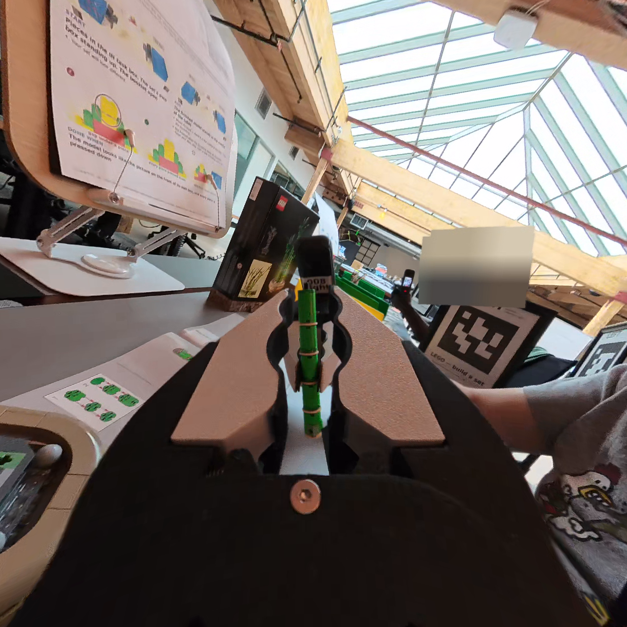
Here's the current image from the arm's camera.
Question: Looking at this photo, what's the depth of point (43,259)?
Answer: Somewhere near 1.2 ft.

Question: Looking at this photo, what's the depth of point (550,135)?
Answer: Somewhere near 16.1 ft.

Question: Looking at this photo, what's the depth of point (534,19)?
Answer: Somewhere near 5.9 ft.

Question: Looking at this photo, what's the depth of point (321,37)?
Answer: Somewhere near 13.5 ft.

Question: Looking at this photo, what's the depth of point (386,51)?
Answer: Somewhere near 14.8 ft.

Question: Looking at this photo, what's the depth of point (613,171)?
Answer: Somewhere near 15.2 ft.

